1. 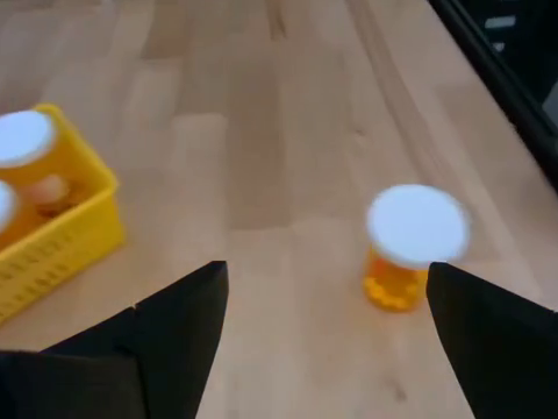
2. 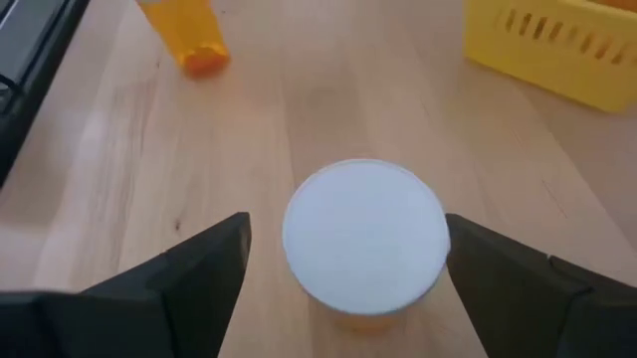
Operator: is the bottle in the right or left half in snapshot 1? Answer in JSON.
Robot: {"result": "left"}
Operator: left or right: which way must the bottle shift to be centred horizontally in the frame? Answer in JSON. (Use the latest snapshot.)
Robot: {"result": "right"}
